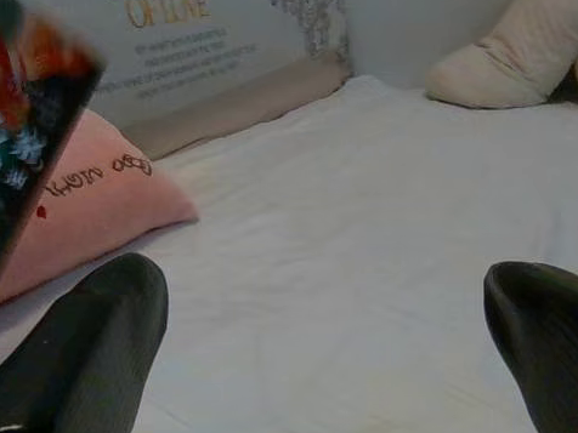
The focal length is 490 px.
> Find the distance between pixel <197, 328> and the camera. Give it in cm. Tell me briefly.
I'd say 37.4 centimeters.
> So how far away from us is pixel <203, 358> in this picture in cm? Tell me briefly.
34.4 centimeters from the camera.
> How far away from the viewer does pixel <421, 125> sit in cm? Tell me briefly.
84.3 centimeters or so.
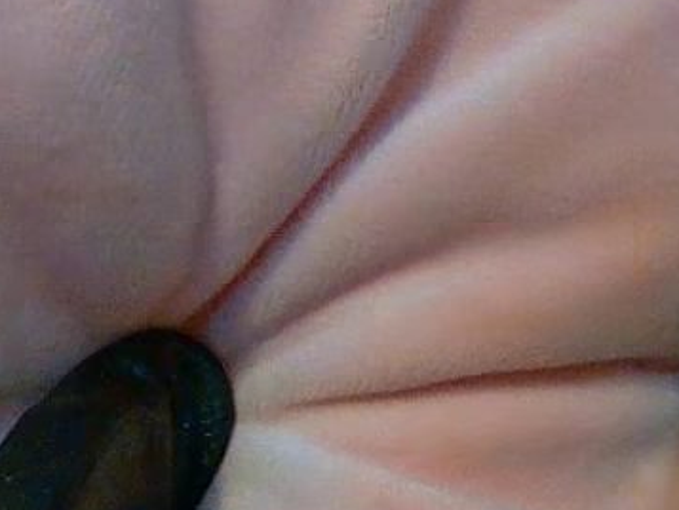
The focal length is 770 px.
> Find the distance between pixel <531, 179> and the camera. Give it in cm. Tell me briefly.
I'd say 8.0 centimeters.
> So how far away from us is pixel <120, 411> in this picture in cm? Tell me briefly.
7.9 centimeters from the camera.
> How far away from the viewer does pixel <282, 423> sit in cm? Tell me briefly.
9.2 centimeters or so.
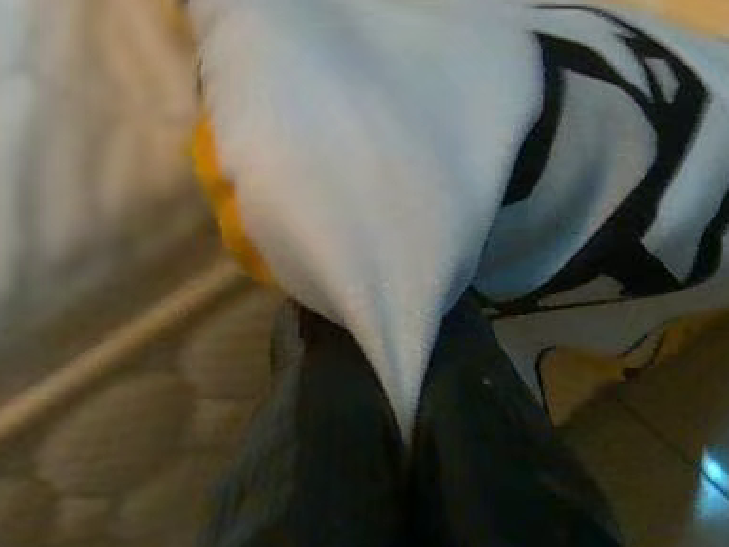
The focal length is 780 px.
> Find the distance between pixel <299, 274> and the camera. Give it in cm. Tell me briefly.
I'd say 7.9 centimeters.
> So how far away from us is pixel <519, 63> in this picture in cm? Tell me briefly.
11.2 centimeters from the camera.
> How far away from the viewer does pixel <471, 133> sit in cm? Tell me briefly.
9.5 centimeters or so.
